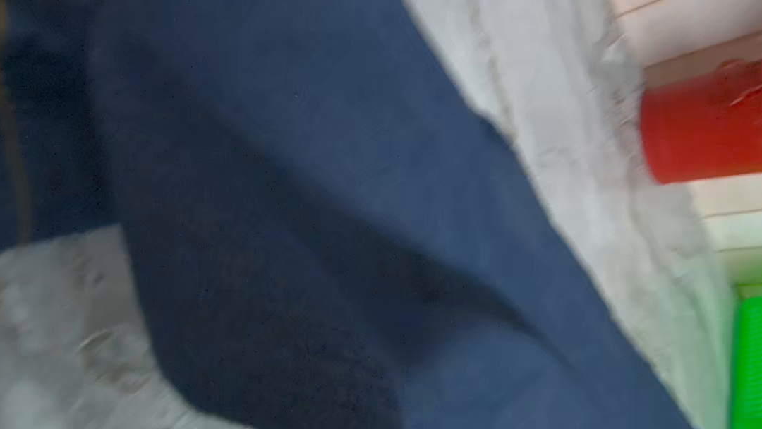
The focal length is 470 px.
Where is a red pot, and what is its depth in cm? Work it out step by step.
Pixel: (720, 121)
Endpoints: (715, 70), (729, 176)
Size in the image = √((729 - 715)² + (176 - 70)²) = 107 px
Real size ≈ 8.6 cm
Distance = focal length · real size / size in the image = 470 · 8.6 / 107 = 37.8 cm
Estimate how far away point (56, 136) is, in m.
0.128
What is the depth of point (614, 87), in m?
0.418
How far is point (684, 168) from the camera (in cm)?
43.3
